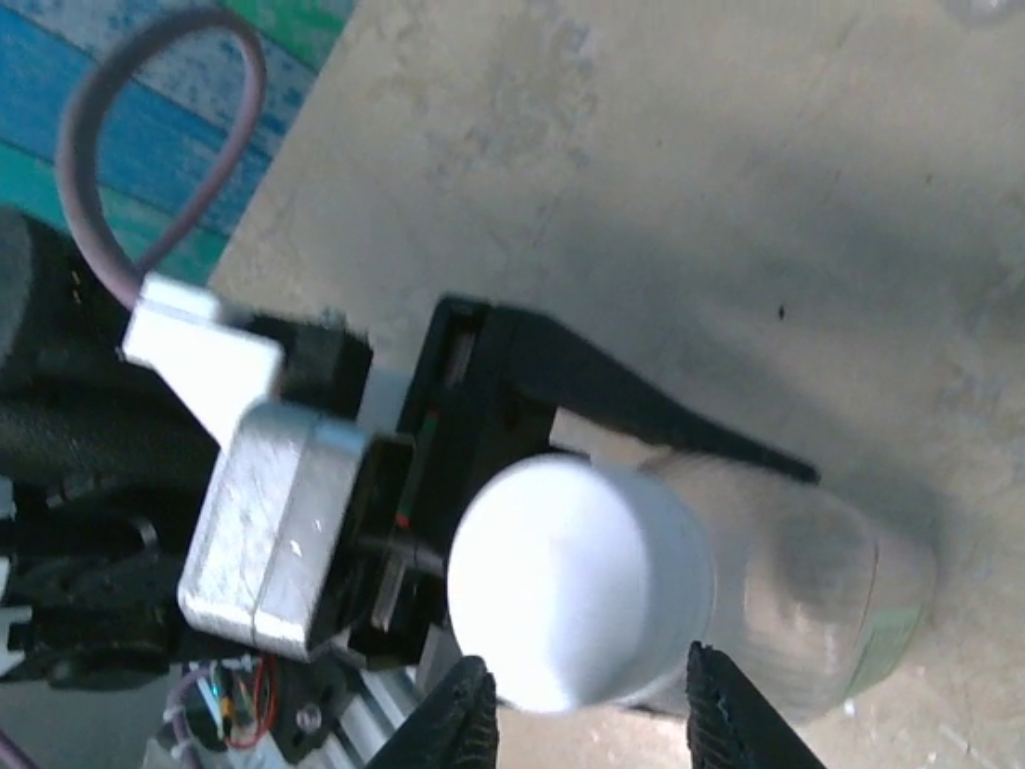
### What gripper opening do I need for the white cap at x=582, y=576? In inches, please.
About 1.7 in

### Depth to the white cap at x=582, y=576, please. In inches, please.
About 4.2 in

